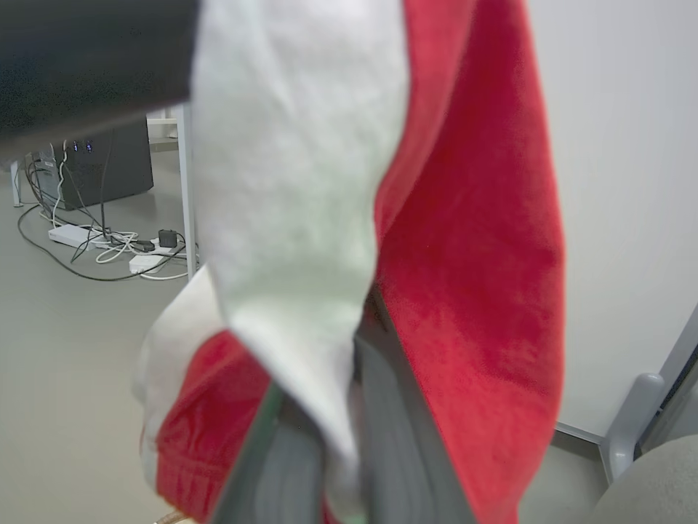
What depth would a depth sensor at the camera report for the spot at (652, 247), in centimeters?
around 51.9 centimetres
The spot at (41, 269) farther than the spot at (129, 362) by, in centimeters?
around 32.3 centimetres
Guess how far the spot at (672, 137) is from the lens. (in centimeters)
around 46.5 centimetres
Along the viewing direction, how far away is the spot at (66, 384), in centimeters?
around 73.1 centimetres
